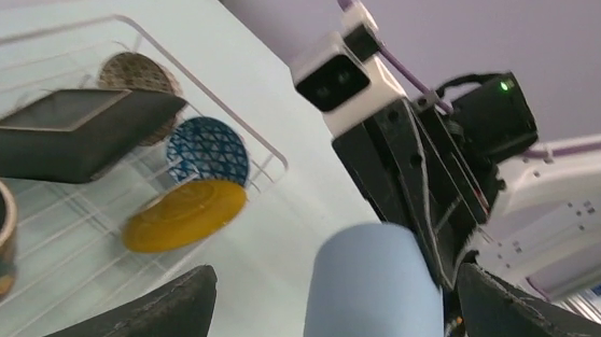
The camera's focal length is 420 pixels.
forward distance from the jaw tips along the tool axis to the dark mug: 14.4 centimeters.
lateral correction for the dark mug: Left: 27.1 centimeters.
end effector lateral offset to the yellow round saucer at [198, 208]: Left: 15.4 centimeters.
tool tip to the dish rack at [79, 272] along axis: 17.0 centimeters.
end effector lateral offset to the dish rack at [79, 272]: Left: 28.6 centimeters.
